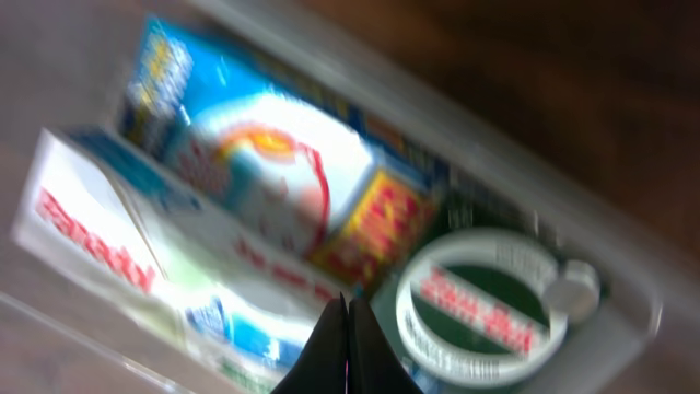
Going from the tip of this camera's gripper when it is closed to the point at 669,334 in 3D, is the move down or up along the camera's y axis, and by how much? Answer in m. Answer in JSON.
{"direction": "down", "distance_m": 0.033}

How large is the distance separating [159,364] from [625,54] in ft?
0.927

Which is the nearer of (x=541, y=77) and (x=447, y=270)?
(x=447, y=270)

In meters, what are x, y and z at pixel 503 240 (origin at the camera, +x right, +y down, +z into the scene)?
(0.052, 0.015, 0.116)

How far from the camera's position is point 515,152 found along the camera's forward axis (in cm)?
15.6

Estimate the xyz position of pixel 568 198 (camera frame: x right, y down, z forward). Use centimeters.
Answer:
(10.0, 0.1, 15.9)

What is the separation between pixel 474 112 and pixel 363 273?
8.4 centimetres

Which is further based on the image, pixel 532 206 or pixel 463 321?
pixel 532 206

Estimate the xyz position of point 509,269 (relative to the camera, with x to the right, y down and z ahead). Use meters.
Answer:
(0.054, 0.025, 0.117)

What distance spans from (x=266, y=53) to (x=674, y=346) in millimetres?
240

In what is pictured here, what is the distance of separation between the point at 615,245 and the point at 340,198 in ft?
0.432

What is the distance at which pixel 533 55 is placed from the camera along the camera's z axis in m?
0.145

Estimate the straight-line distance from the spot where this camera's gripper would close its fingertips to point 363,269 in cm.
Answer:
4.3

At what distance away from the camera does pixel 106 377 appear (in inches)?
8.54

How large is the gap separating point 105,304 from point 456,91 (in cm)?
22.0

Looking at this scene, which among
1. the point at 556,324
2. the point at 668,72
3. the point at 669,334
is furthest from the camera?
the point at 669,334

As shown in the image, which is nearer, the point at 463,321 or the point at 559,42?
the point at 463,321

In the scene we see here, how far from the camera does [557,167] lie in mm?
156

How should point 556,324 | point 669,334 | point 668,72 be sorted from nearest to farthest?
point 556,324
point 668,72
point 669,334

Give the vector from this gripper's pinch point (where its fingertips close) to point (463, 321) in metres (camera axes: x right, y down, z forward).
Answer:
(0.040, 0.008, 0.026)

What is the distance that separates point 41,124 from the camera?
175 millimetres

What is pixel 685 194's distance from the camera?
0.153 meters

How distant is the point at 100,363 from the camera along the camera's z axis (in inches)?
8.44

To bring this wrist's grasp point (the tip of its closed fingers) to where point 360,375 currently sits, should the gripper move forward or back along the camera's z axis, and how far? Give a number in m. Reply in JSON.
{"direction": "back", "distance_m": 0.037}

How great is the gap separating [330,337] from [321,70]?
119 mm

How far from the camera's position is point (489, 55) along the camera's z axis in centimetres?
14.7

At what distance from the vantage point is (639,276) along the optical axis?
0.166m
